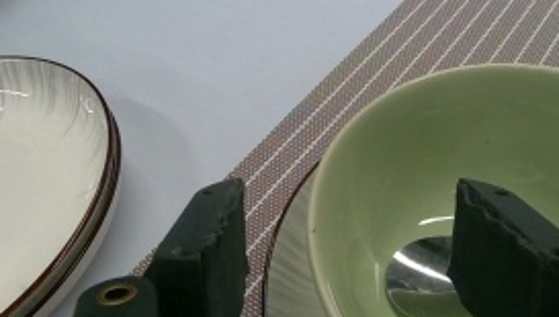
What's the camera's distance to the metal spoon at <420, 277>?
6.1 in
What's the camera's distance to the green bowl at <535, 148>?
6.2 in
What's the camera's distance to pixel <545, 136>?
6.0 in
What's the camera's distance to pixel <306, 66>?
11.0 in
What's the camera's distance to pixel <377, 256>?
6.4 in
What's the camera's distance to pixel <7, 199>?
8.8 in
